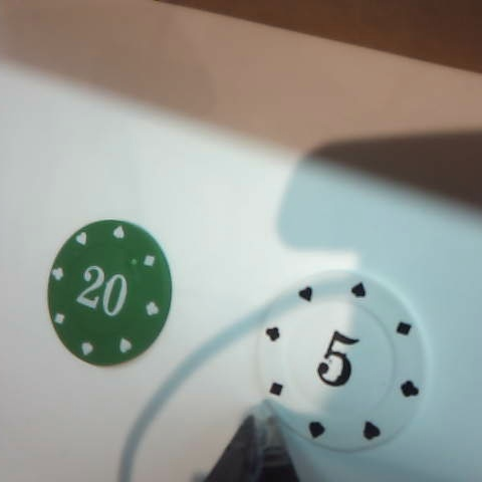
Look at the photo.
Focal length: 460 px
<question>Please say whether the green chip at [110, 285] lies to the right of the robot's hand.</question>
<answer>No.</answer>
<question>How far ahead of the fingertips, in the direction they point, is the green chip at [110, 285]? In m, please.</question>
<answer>0.035</answer>
